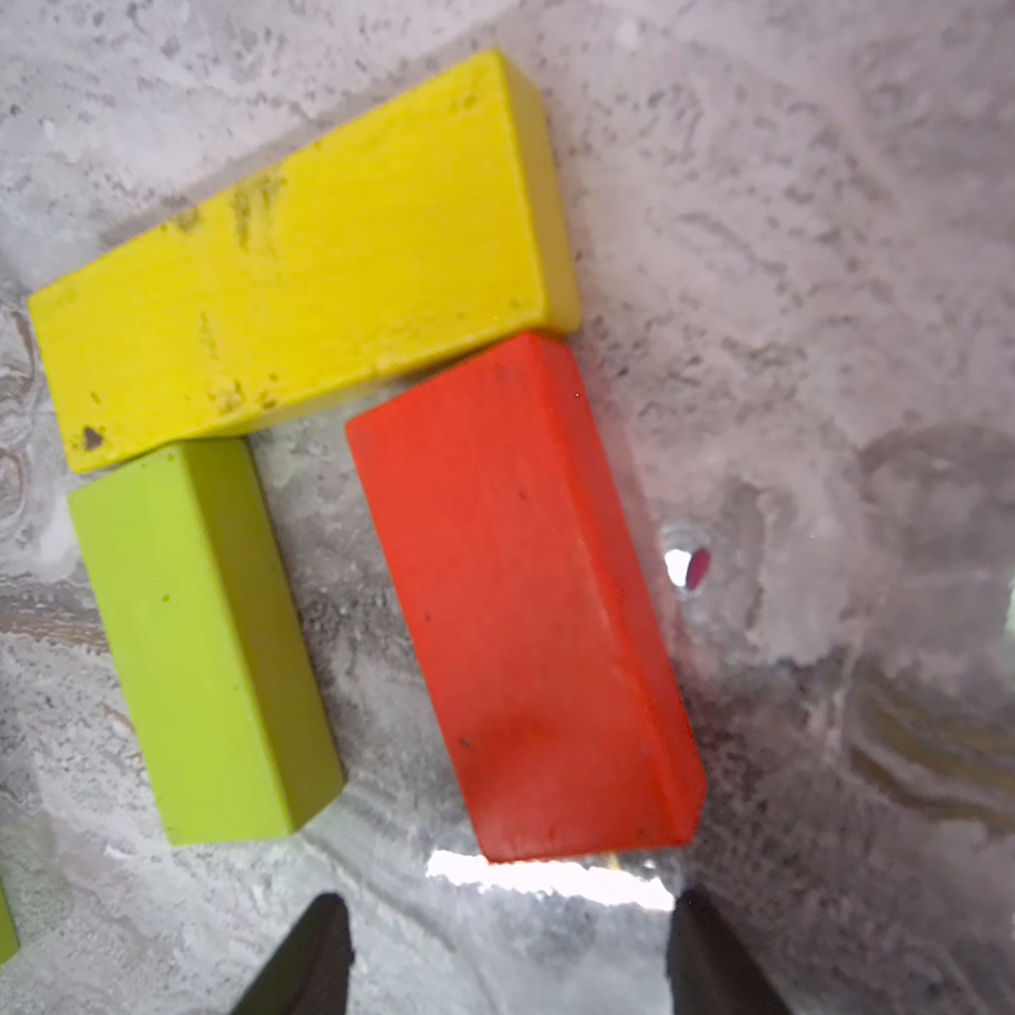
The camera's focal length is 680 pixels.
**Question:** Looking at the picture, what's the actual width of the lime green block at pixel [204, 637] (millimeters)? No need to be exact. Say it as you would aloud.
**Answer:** Thirty-three millimetres.

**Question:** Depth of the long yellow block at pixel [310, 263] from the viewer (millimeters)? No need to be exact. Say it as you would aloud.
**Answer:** Eighty-eight millimetres.

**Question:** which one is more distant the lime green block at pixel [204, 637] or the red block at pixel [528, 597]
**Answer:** The lime green block.

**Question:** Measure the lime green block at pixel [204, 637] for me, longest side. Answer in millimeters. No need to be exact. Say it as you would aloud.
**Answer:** Sixty millimetres.

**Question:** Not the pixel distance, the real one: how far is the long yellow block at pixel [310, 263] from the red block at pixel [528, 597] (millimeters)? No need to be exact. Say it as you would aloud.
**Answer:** Fifty millimetres.

